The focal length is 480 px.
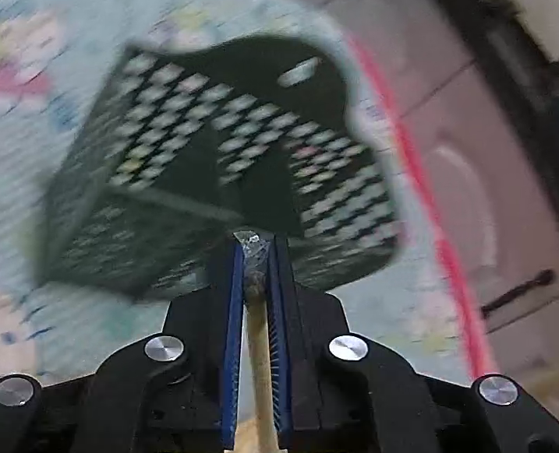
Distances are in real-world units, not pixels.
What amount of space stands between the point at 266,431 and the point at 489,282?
0.58 m

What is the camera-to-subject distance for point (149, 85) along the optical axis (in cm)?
21.9

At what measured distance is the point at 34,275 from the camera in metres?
0.23

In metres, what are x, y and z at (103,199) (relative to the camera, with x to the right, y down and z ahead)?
(-0.068, -0.009, 0.178)

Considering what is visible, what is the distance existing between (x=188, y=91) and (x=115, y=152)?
0.07 meters

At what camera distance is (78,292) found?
249 millimetres

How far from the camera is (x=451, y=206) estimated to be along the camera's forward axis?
689mm

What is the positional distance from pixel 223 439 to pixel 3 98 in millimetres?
281

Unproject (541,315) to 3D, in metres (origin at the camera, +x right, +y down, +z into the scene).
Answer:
(0.343, 0.130, 0.560)

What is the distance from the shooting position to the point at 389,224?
27.6cm

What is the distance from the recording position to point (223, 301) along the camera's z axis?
9.6 cm

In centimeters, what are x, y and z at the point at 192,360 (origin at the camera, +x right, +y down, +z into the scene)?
(-1.5, 2.4, 8.1)

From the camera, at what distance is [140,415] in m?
0.07

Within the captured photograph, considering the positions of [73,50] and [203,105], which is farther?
[73,50]

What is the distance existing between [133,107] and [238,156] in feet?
0.24

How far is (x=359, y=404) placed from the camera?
7.3cm

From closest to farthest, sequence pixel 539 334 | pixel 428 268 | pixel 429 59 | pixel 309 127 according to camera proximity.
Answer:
pixel 309 127, pixel 428 268, pixel 539 334, pixel 429 59

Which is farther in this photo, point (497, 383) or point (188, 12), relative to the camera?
point (188, 12)

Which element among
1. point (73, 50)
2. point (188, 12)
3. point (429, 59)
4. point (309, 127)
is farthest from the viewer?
point (429, 59)

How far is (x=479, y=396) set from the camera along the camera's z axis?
6.9cm

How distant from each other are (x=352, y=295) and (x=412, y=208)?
185mm

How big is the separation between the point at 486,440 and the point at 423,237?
481mm

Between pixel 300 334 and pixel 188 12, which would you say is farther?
pixel 188 12
